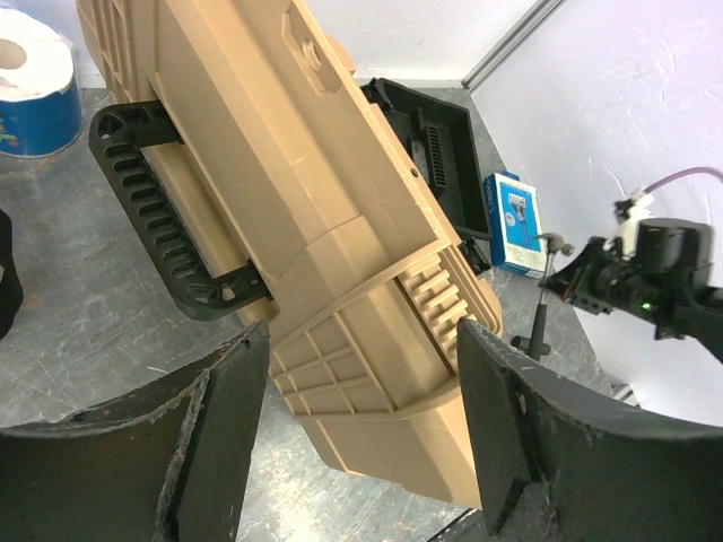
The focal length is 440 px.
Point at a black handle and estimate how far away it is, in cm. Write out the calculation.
Pixel: (124, 129)
Opposite edges: (112, 105), (231, 312)
Size in the image = √((231 - 112)² + (312 - 105)²) = 239 px
Actual size ≈ 14.1 cm
Depth = focal length · actual size / size in the image = 440 · 14.1 / 239 = 26.0 cm
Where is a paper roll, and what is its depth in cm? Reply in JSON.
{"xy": [38, 89], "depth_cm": 43.3}
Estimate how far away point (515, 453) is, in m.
0.090
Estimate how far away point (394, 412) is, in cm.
19.7
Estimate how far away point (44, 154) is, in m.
0.507
